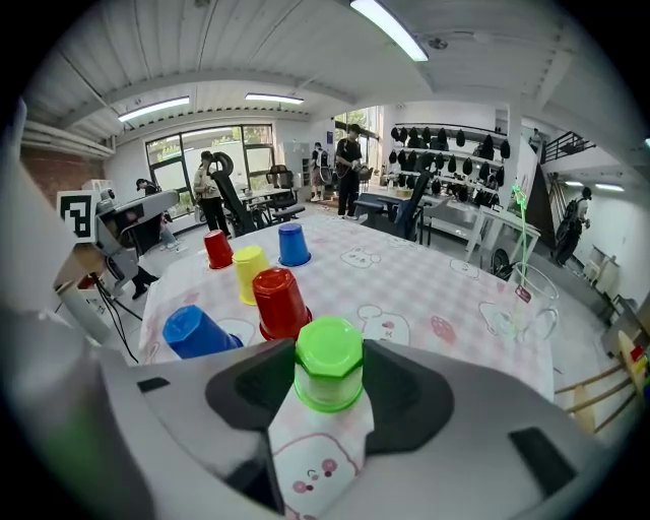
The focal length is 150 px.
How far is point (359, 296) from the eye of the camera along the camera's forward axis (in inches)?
9.63

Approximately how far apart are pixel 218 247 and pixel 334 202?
4281 millimetres

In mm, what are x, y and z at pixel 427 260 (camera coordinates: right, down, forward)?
(234, -10, 328)

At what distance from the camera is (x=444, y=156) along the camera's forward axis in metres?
1.824

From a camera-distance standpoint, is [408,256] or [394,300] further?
[408,256]

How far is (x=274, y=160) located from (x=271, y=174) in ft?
7.038

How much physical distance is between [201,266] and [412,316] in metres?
0.471

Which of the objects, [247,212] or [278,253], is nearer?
[278,253]

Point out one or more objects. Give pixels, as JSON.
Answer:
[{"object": "small green plastic cup", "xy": [328, 364]}]

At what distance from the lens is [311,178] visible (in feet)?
14.786

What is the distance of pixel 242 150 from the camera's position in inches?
133.72

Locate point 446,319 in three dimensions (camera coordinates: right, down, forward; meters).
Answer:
(0.178, 0.082, 0.192)

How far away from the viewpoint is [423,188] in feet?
3.056

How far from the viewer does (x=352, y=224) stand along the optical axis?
527 millimetres

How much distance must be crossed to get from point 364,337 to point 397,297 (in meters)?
0.097

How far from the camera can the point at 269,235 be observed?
0.469 metres

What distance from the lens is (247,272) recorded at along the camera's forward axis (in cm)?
20.5

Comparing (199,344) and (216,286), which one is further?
(216,286)
